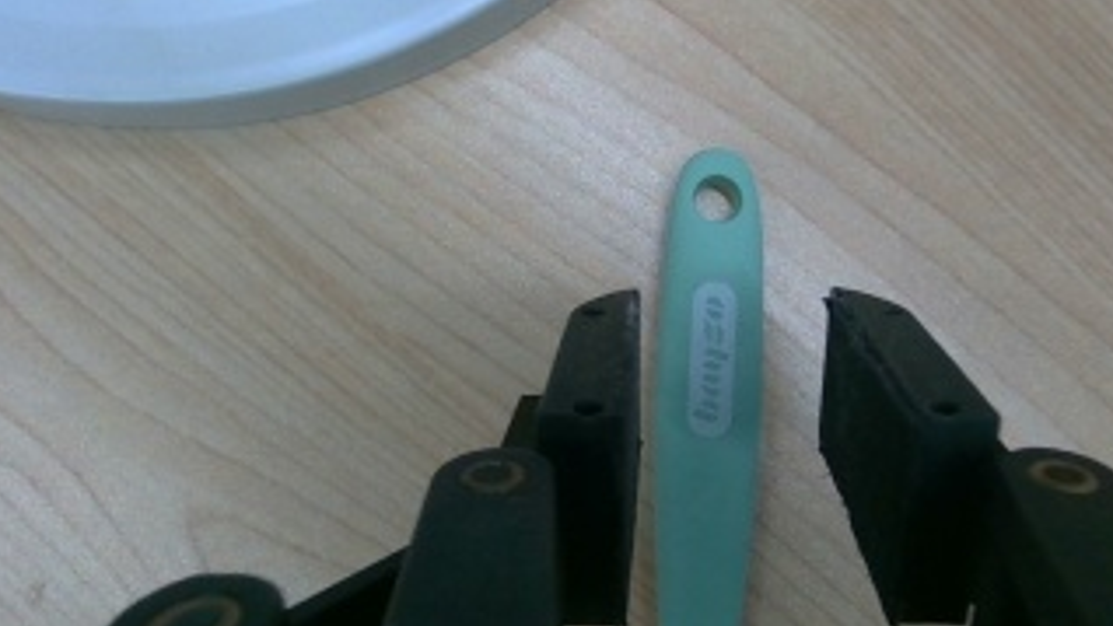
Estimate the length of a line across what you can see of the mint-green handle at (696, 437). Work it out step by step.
True span ≈ 1.7 cm
Endpoints: (656, 437), (757, 437)
Span in pixels = 757 - 656 = 101 px
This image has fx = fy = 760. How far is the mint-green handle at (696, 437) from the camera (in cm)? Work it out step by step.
Depth = focal length × true span / span in pixels = 760 × 1.7 / 101 = 12.8 cm
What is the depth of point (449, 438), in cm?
12.8
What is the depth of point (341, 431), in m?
0.13
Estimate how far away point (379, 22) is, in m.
0.12
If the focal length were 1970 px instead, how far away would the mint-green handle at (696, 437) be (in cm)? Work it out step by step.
Depth = focal length × true span / span in pixels = 1970 × 1.7 / 101 = 33.2 cm
